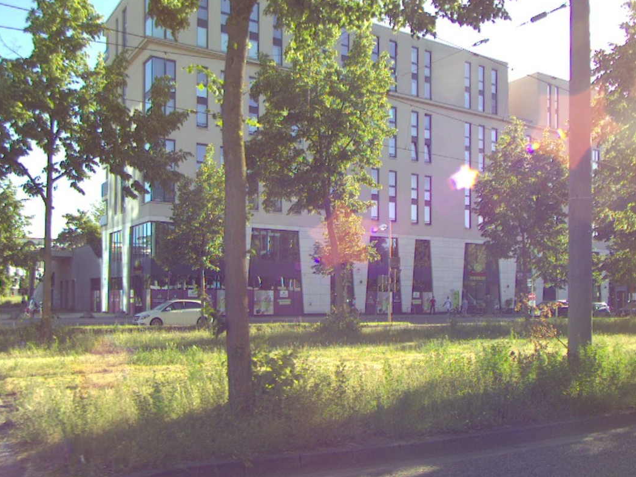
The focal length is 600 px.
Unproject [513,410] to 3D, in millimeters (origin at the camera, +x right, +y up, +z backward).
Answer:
(2072, -1780, -6550)

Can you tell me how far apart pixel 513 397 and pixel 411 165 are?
5249 centimetres

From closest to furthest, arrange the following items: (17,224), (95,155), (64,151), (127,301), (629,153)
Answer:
1. (629,153)
2. (95,155)
3. (64,151)
4. (17,224)
5. (127,301)

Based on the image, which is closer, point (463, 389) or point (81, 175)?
point (463, 389)

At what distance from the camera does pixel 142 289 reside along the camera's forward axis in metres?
43.0

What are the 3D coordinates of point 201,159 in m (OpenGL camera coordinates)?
(-6.10, 3.93, -31.01)

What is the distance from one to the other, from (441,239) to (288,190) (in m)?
41.2

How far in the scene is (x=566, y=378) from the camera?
741 centimetres

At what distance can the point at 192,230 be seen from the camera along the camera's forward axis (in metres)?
29.7

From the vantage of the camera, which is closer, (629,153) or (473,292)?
(629,153)

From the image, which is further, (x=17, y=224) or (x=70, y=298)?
(x=70, y=298)

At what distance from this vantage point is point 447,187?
6095cm

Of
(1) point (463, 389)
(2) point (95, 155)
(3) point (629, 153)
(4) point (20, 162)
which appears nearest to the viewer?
(1) point (463, 389)

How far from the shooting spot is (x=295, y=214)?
1972 inches

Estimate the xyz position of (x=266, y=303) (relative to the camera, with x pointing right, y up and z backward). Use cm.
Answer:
(-423, -508, -4808)

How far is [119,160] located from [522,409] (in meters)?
12.8

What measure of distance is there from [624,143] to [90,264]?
51.1 meters

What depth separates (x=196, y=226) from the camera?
2926cm

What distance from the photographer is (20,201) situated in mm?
24828

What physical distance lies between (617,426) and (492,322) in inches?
653

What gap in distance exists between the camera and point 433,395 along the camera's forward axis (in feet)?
21.0

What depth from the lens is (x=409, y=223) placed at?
189 feet

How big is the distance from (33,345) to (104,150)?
5.64m
